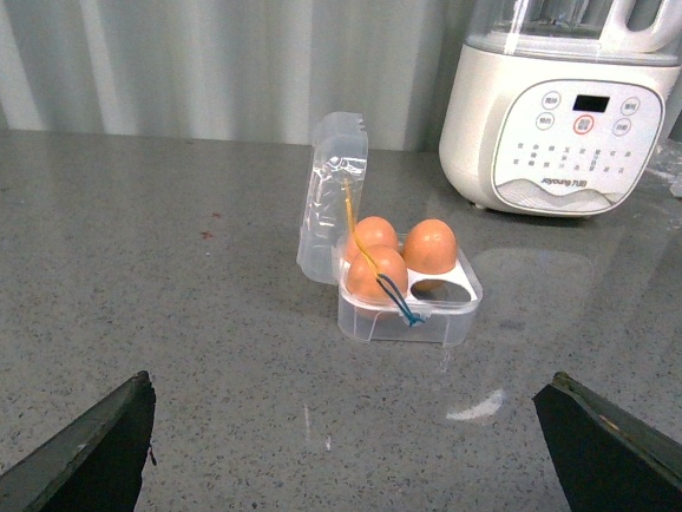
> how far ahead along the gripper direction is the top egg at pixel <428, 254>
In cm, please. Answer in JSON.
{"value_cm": 23.8}
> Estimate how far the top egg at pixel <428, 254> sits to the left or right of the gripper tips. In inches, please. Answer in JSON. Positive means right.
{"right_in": 3.3}
